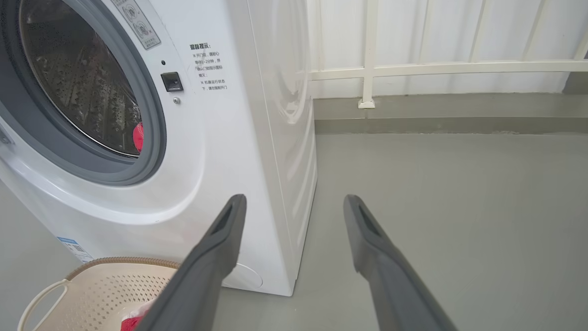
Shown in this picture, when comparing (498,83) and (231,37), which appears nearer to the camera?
(231,37)

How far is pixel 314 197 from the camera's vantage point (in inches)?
28.70

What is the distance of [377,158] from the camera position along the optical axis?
33.71 inches

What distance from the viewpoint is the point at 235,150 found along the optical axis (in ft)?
0.954

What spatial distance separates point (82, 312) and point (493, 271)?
83.0 centimetres

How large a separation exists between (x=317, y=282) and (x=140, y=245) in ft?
1.212

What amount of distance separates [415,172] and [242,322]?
0.637m

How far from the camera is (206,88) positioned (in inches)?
9.86

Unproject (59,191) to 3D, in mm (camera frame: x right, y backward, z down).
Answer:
(-447, -439, 49)

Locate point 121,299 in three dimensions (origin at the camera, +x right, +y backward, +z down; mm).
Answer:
(-376, -514, 292)

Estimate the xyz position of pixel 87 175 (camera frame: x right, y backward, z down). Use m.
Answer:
(-0.359, -0.405, 0.018)

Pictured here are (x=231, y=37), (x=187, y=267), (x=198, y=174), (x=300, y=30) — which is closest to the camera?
(x=187, y=267)

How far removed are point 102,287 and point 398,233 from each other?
667 mm

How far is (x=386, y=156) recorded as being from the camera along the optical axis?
0.861 m

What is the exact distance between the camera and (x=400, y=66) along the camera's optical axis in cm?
91.5

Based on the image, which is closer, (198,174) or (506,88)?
(198,174)

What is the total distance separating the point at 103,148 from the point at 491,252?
2.722 ft

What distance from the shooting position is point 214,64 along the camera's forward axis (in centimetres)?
23.4

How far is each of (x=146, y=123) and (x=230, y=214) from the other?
11.58 inches

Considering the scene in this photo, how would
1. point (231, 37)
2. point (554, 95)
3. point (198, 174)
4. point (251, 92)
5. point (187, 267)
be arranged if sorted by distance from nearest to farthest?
1. point (187, 267)
2. point (231, 37)
3. point (251, 92)
4. point (198, 174)
5. point (554, 95)

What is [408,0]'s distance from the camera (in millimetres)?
818

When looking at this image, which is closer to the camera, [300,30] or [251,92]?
[251,92]

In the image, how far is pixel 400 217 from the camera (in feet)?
2.108
